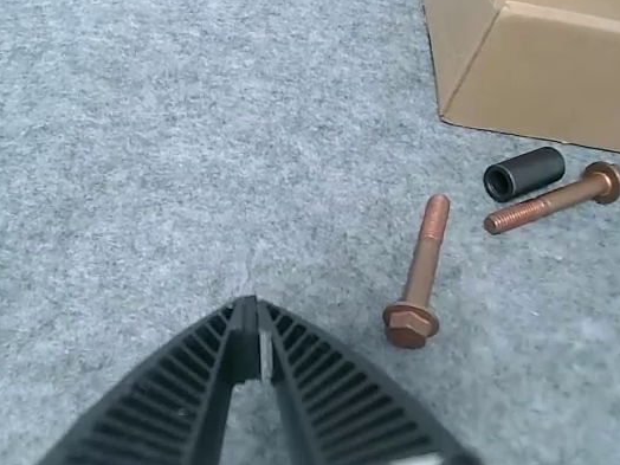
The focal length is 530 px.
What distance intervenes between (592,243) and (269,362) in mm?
195

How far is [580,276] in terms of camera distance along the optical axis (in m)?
0.239

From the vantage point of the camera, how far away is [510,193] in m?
0.244

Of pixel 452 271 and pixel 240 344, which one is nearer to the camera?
pixel 240 344

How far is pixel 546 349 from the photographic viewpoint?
0.216 m

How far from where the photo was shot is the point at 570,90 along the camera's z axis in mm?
254

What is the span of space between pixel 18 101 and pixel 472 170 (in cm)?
21.2

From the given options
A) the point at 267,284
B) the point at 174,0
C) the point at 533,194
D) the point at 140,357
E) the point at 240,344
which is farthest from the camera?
the point at 174,0

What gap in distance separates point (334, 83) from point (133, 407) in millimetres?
221

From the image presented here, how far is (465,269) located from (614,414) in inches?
2.97

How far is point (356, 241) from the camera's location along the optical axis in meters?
0.227

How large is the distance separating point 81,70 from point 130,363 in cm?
14.7

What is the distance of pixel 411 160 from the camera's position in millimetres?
258

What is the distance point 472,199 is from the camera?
0.252 meters

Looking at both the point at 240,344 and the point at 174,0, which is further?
the point at 174,0

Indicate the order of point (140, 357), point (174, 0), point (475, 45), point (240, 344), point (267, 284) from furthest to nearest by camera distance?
1. point (174, 0)
2. point (475, 45)
3. point (267, 284)
4. point (140, 357)
5. point (240, 344)

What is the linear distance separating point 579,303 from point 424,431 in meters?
0.175

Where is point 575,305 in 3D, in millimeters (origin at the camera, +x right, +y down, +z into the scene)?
(111, 31, 230)

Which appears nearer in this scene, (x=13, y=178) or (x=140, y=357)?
(x=140, y=357)

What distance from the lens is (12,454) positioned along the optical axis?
161 millimetres

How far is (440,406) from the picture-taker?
7.70 inches

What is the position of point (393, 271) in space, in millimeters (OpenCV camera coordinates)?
(34, 16, 222)

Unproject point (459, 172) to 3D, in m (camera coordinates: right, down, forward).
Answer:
(0.072, -0.029, 0.260)
